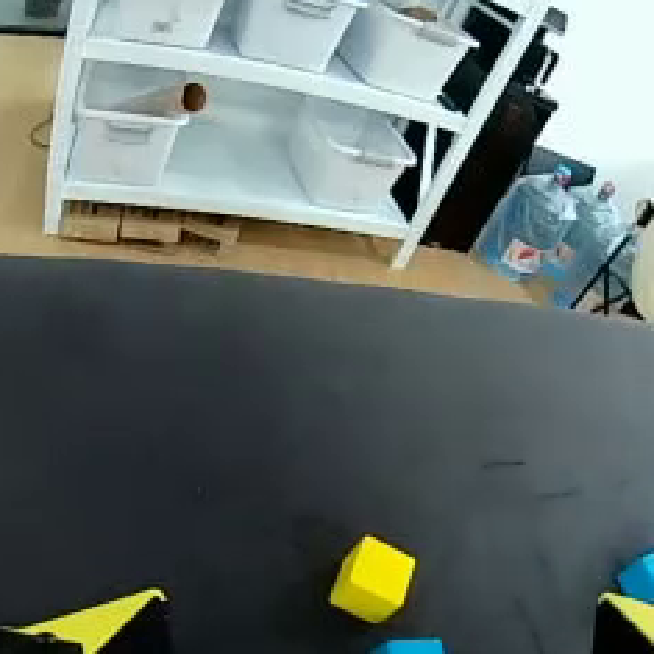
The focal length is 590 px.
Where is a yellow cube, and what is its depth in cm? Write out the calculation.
Pixel: (371, 577)
Opposite edges: (356, 615), (391, 545)
Apparent size = sqrt((391 - 356)**2 + (615 - 545)**2) = 78 px
True size ~ 4.0 cm
Depth = focal length * true size / apparent size = 590 * 4.0 / 78 = 30.3 cm
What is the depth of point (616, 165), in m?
2.702
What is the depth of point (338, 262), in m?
1.818
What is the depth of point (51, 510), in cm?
25.6
